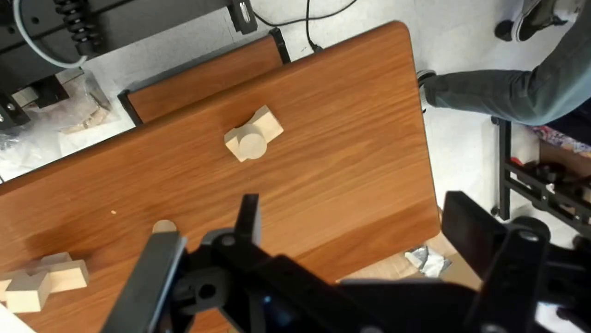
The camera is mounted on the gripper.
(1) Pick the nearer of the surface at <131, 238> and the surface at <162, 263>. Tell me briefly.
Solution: The surface at <162, 263> is closer to the camera.
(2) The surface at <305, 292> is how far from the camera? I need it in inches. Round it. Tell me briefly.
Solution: Depth: 3 inches.
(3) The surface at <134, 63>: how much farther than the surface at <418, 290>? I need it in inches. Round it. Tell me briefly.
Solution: Something like 36 inches.
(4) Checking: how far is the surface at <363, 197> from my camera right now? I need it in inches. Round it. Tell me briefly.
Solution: Around 19 inches.
